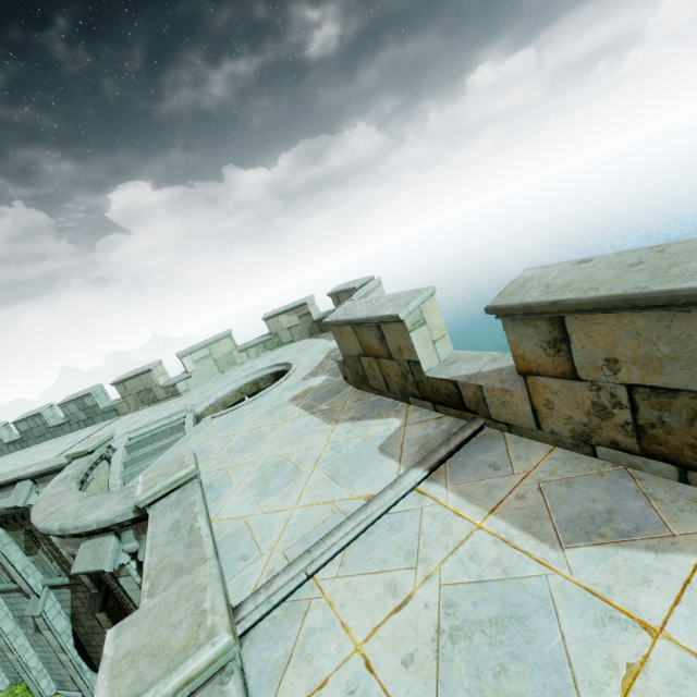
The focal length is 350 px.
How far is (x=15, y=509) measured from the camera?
36.4 ft

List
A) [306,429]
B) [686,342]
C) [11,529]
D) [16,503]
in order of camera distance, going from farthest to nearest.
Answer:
[11,529], [16,503], [306,429], [686,342]

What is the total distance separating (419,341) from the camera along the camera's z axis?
445cm

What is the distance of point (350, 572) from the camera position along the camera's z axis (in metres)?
2.87

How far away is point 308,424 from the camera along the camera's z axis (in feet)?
19.8

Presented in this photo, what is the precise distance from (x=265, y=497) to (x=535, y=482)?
10.2ft

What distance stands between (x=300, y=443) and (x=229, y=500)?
1267 millimetres

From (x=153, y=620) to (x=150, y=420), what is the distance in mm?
10126

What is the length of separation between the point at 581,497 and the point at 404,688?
1.80 m

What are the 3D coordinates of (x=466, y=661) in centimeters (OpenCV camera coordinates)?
(67, 179, 199)

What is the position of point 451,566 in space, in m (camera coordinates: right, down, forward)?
(0.76, 1.60, 2.56)

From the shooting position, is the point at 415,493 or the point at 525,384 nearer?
the point at 525,384

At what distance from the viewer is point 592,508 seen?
100 inches

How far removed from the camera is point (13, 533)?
12898 mm

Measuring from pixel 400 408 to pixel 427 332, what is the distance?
134cm

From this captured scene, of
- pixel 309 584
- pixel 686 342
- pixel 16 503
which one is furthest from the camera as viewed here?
pixel 16 503

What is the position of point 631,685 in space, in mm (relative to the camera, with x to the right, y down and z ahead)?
(1336, 1593, 1647)

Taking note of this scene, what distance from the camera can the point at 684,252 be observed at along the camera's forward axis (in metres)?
2.17

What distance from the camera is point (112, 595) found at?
12.3m

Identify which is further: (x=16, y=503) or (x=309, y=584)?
(x=16, y=503)

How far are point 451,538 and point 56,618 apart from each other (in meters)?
18.5

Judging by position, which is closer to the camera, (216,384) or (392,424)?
(392,424)

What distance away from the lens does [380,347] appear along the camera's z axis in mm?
5152
